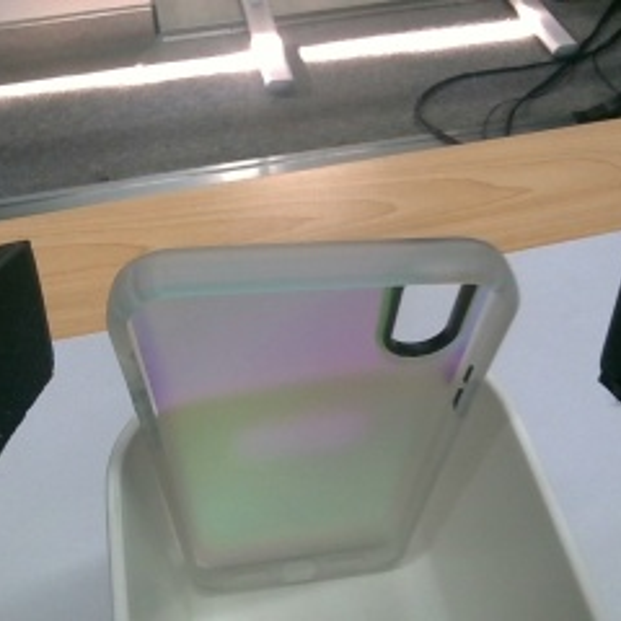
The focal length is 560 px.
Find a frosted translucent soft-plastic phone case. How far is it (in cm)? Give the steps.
Pixel: (304, 404)
Opposite edges: (140, 422), (468, 406)
Span in pixels = sqrt((468 - 140)^2 + (422 - 406)^2) = 328 px
True span ≈ 8.0 cm
Depth = focal length * true span / span in pixels = 560 * 8.0 / 328 = 13.7 cm
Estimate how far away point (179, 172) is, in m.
1.243
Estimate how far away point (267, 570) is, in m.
0.198
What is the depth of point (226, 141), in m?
1.300
